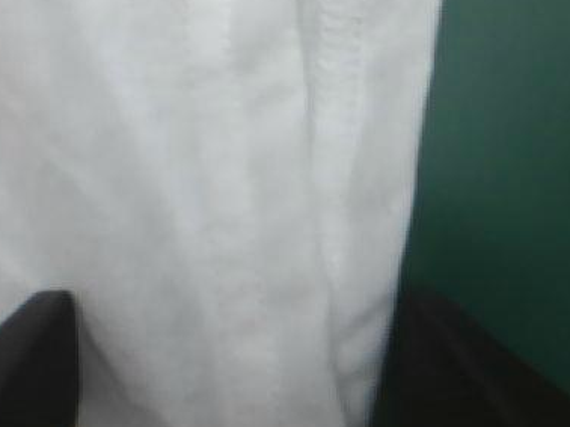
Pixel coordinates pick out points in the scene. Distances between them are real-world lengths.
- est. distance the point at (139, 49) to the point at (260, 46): 0.7 inches.
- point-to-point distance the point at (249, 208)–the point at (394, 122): 1.0 inches.
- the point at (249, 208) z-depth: 4.4 inches.
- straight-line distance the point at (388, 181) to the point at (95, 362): 2.2 inches.
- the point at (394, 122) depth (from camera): 4.6 inches.
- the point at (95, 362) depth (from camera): 4.8 inches.
